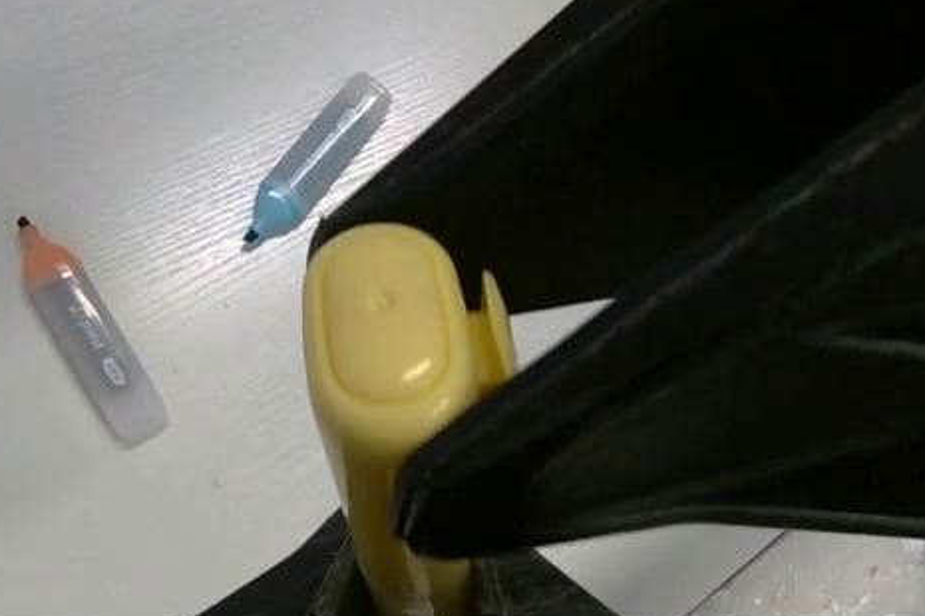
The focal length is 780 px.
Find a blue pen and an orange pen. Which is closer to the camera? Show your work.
Blue pen: at (315, 161), depth ≈ 36.4 cm
Orange pen: at (94, 344), depth ≈ 32.1 cm
Depths: 32.1 < 36.4
Answer: orange pen
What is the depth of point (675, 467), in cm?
7.0
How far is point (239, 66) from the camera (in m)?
0.363
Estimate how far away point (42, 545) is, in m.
0.316
